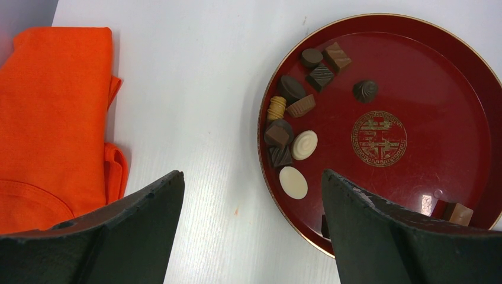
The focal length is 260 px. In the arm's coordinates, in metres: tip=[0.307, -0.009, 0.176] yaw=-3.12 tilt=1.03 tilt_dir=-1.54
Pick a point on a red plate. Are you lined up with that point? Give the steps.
Red plate: pixel (438, 161)
Going straight down, the gripper lands at: (254, 177)
Offset right in the image: about 0.226 m
Offset up in the image: about 0.019 m
Image right, in the arm's axes = (cos(yaw), sin(yaw)) = (cos(-3.12), sin(-3.12)) = (-1.000, -0.022)
Image up, in the arm's axes = (-sin(yaw), cos(yaw)) = (0.022, -1.000)
Move = offset right * image right + offset up * image up = 0.226 * (-1.000, -0.022) + 0.019 * (0.022, -1.000) = (-0.226, -0.024) m
Target = tip + move = (0.307, -0.009) + (-0.226, -0.024) = (0.081, -0.033) m
Length of the move = sqrt((-0.226)^2 + (-0.024)^2) = 0.227 m
Lined up (within 0.02 m)? 0.227 >= 0.02, so no
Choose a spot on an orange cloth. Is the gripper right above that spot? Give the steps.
Orange cloth: pixel (60, 86)
Going straight down, the gripper lands at: (254, 177)
Offset right in the image: about -0.234 m
Offset up in the image: about 0.109 m
Image right, in the arm's axes = (cos(yaw), sin(yaw)) = (cos(-3.12), sin(-3.12)) = (-1.000, -0.022)
Image up, in the arm's axes = (-sin(yaw), cos(yaw)) = (0.022, -1.000)
Move = offset right * image right + offset up * image up = -0.234 * (-1.000, -0.022) + 0.109 * (0.022, -1.000) = (0.236, -0.104) m
Target = tip + move = (0.307, -0.009) + (0.236, -0.104) = (0.543, -0.113) m
Length of the move = sqrt(0.236^2 + (-0.104)^2) = 0.258 m
Lined up (within 0.02 m)? 0.258 >= 0.02, so no
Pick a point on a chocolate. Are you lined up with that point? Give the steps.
Chocolate: pixel (319, 78)
Going straight down, the gripper lands at: (254, 177)
Offset right in the image: about 0.080 m
Offset up in the image: about 0.118 m
Image right, in the arm's axes = (cos(yaw), sin(yaw)) = (cos(-3.12), sin(-3.12)) = (-1.000, -0.022)
Image up, in the arm's axes = (-sin(yaw), cos(yaw)) = (0.022, -1.000)
Move = offset right * image right + offset up * image up = 0.080 * (-1.000, -0.022) + 0.118 * (0.022, -1.000) = (-0.077, -0.120) m
Target = tip + move = (0.307, -0.009) + (-0.077, -0.120) = (0.230, -0.129) m
Length of the move = sqrt((-0.077)^2 + (-0.120)^2) = 0.143 m
Lined up (within 0.02 m)? 0.143 >= 0.02, so no
